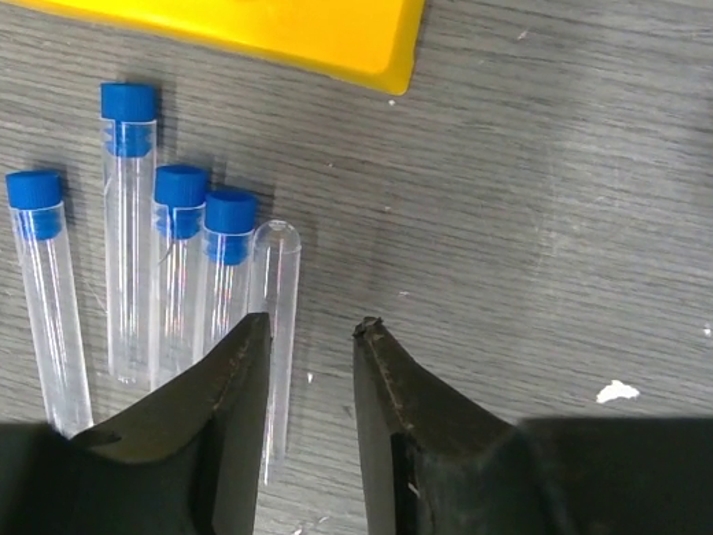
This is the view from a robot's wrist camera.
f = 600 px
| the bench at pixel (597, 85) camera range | 138mm |
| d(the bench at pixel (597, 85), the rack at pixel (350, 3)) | 60mm |
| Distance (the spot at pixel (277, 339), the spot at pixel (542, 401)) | 75mm |
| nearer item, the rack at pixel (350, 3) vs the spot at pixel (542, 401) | the rack at pixel (350, 3) |
